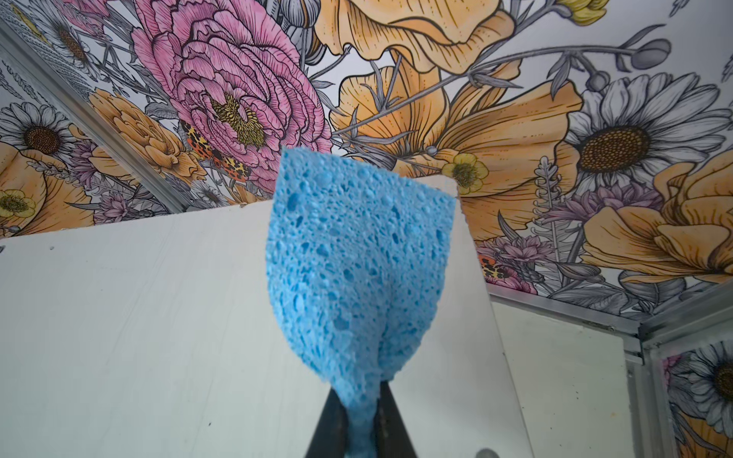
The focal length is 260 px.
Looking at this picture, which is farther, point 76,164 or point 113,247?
point 76,164

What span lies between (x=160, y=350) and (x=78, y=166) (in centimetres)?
75.0

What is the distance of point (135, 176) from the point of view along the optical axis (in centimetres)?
73.7

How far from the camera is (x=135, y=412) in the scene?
161 millimetres

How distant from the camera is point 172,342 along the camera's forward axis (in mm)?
182

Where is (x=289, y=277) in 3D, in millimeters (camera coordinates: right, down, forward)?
(-23, 11, 85)

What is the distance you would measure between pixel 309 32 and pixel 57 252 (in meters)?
0.340

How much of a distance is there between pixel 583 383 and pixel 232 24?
2.265 feet

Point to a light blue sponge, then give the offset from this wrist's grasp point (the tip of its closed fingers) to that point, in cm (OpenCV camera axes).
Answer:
[357,258], offset (0.0, -4.5, -0.5)

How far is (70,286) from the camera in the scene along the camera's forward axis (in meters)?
0.232

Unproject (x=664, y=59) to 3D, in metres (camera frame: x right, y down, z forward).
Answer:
(0.236, -0.134, 0.200)

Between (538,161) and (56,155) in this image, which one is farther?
(56,155)

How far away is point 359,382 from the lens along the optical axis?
7.4 centimetres

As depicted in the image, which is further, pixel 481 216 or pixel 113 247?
pixel 481 216

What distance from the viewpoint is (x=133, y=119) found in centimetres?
57.9

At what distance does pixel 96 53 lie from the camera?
451mm

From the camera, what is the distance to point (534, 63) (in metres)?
0.232

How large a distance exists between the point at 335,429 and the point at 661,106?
0.344m
